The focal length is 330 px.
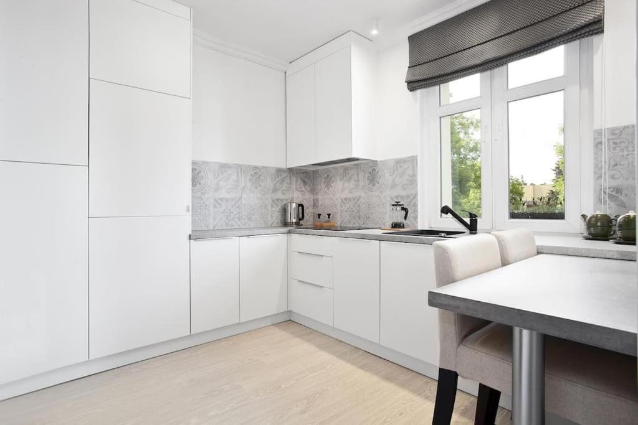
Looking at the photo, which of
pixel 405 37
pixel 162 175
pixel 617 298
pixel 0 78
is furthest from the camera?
pixel 405 37

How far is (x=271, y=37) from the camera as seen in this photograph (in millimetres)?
2990

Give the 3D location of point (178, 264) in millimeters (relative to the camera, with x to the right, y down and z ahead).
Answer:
(-1022, 381, 2436)

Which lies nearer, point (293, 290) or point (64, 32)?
point (64, 32)

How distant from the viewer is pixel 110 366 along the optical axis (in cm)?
219

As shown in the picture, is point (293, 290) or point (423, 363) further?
point (293, 290)

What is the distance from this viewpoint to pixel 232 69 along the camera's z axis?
3.19 m

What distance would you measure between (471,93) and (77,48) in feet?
8.78

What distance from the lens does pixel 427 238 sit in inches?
79.2

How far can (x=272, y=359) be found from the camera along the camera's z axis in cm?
232

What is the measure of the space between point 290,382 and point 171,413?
66 cm

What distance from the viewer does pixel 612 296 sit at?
0.81 meters

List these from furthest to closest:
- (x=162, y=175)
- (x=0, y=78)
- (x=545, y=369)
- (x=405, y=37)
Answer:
1. (x=405, y=37)
2. (x=162, y=175)
3. (x=0, y=78)
4. (x=545, y=369)

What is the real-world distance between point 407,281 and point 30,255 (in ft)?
7.22

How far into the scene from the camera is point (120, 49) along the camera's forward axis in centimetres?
220

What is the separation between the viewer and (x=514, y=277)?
1.02m

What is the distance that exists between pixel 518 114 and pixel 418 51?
95 centimetres

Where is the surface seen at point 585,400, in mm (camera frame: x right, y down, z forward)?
(700, 493, 877)

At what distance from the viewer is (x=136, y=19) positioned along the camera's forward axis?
7.43 ft

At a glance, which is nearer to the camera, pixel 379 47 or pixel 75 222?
pixel 75 222

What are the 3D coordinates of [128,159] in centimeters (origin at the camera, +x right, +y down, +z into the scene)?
(-127, -35, 222)

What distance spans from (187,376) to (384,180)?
216 cm

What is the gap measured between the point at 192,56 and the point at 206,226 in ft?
4.91
